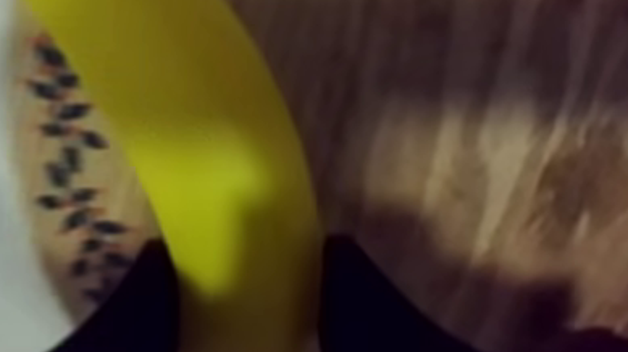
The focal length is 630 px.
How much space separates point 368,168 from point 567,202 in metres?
0.062

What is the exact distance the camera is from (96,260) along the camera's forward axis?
0.194 m

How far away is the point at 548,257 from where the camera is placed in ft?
0.597

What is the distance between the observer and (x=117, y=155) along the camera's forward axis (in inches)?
7.22

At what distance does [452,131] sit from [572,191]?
4.1cm

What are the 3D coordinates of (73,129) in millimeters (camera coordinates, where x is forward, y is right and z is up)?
(181, -73, 14)

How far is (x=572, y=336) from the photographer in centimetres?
18.2

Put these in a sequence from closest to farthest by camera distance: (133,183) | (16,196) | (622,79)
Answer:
(622,79), (133,183), (16,196)

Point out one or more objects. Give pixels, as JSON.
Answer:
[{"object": "yellow banana", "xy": [165, 154]}]

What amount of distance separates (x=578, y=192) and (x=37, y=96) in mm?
167

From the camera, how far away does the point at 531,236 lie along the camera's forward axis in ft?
0.596

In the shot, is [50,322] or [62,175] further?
[50,322]

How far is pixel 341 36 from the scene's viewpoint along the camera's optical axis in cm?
17.2

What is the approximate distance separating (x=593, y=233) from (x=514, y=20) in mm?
68

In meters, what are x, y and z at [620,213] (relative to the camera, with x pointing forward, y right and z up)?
(0.174, 0.094, -0.013)

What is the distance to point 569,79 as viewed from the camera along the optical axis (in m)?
0.167

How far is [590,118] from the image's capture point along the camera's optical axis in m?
0.169

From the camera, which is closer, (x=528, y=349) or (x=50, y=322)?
(x=528, y=349)
